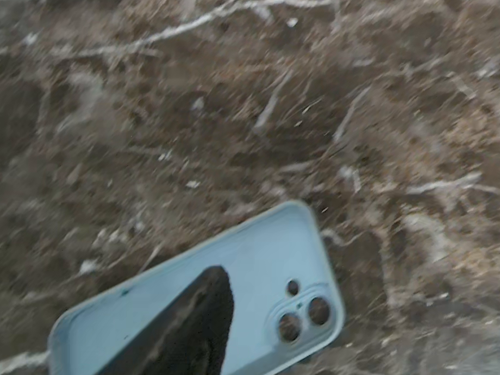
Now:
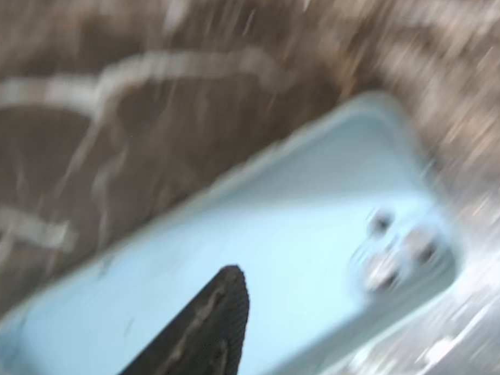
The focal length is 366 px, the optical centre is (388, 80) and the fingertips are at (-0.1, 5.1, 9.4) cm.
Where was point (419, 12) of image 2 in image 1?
[423, 188]
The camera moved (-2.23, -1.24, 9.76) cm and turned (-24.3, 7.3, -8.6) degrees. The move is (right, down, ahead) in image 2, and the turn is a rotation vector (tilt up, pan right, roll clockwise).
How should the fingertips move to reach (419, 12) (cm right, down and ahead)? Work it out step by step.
Same point in image 1: (423, 188)
Lens distortion: small
Corrected for the turn = (423, 188) rotated by (24.3, -7.3, 8.6) degrees = (371, 30)
Disparity in x = 371 − 419 = -48 px
Pixels from centre = 371 − 388 = -17 px
Depth = (focal length × move right − pixels from centre × move ahead) / disparity = (366 × (-2.23) − (-17) × 9.76) / (-48) = (-816.18 − (-165.92)) / (-48) = -650.26 / (-48) = 13.5 cm
Right of the camera ≈ 1.2 cm
Down from the camera ≈ -2.3 cm
Offset = (right, down, depth) − fingertips = (1.2, -2.3, 13.5) − (-0.1, 5.1, 9.4) = (1.3, -7.4, 4.1) cm
Would the fingertips close on that exact spot? no
